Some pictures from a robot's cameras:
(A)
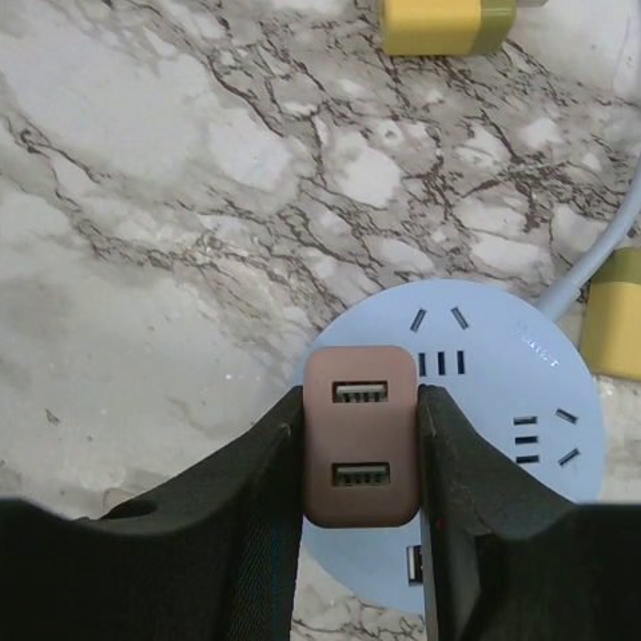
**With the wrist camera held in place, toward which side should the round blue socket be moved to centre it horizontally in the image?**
left

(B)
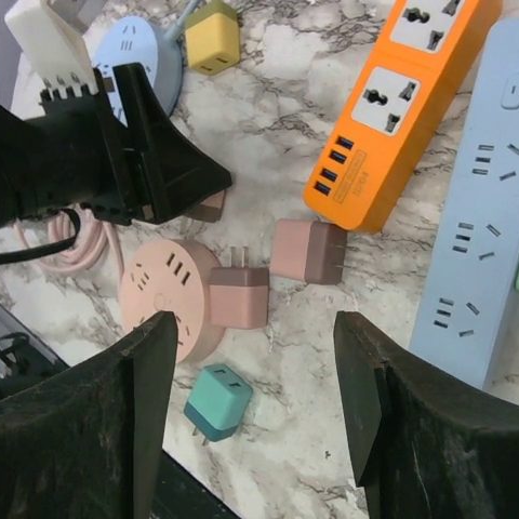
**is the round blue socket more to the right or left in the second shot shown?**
left

